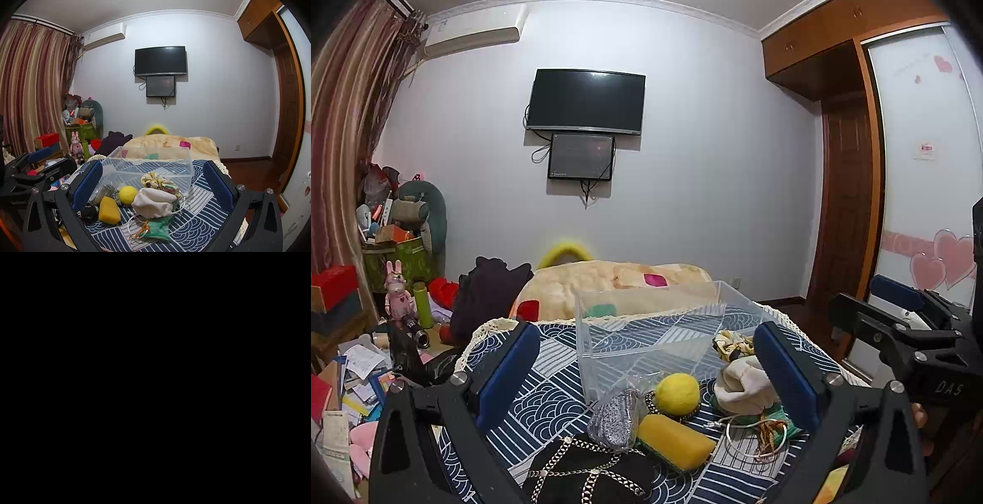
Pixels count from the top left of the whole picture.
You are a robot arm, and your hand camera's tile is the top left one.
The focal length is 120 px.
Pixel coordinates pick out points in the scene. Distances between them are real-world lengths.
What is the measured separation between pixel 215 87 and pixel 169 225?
168.1cm

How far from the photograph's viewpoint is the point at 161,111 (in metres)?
1.663

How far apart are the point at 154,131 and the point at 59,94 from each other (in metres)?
1.660

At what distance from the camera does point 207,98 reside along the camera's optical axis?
4.874 feet

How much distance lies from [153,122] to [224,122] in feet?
3.413

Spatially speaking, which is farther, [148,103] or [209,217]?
[148,103]

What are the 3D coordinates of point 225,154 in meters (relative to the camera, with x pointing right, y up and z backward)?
(1.128, -0.391, -1.585)

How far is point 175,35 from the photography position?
136.3 centimetres

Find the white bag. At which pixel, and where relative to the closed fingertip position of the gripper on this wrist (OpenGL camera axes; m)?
[155,202], offset (0.005, -0.090, -0.049)

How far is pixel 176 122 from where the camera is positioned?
1.648 meters

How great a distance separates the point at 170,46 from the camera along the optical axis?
1367mm

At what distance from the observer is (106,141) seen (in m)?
0.908

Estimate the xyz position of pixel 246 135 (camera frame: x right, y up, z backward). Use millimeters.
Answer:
(1465, -104, -1444)

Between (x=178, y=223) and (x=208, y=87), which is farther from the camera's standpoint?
(x=208, y=87)

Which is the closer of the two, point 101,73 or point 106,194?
point 106,194

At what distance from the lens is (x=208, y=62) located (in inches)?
53.79

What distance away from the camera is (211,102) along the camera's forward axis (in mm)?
1482

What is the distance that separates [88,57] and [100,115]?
3.865 ft
